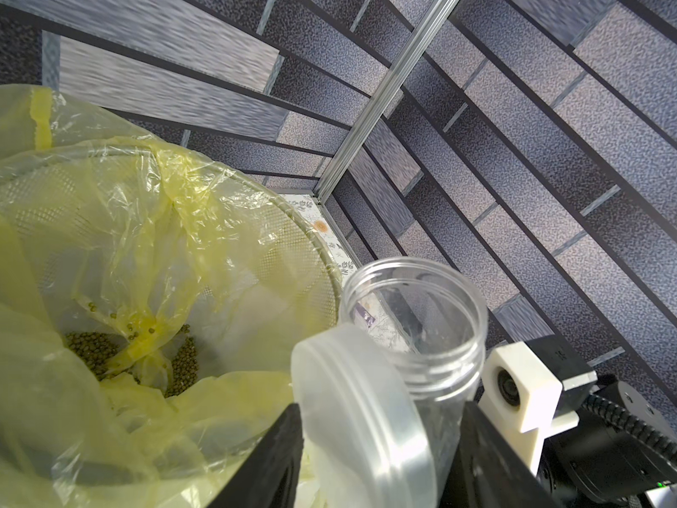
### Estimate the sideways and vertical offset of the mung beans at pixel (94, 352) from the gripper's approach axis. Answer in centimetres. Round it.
28 centimetres to the left, 12 centimetres down

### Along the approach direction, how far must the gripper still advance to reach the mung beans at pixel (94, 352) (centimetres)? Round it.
about 14 centimetres

